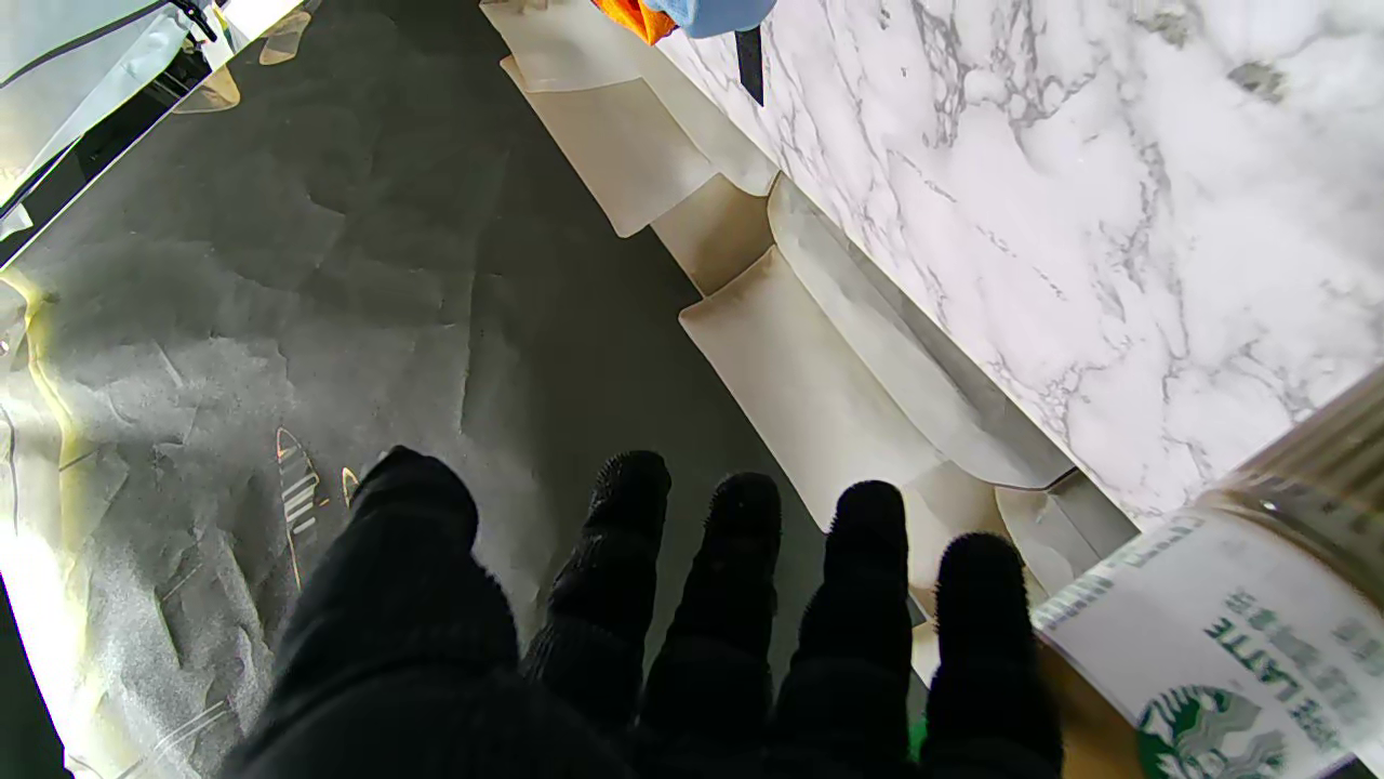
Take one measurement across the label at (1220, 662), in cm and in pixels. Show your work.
True span ~ 4.7 cm
Endpoints: (1134, 727), (1336, 576)
Apparent span = sqrt((1336 - 1134)**2 + (727 - 576)**2) = 252 px
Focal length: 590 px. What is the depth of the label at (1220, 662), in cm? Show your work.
Distance = focal length * true span / apparent span = 590 * 4.7 / 252 = 11.0 cm
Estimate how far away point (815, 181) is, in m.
0.437
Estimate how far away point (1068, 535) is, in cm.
55.8
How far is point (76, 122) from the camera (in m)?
1.213
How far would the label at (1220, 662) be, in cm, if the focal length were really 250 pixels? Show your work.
Distance = focal length * true span / apparent span = 250 * 4.7 / 252 = 4.7 cm
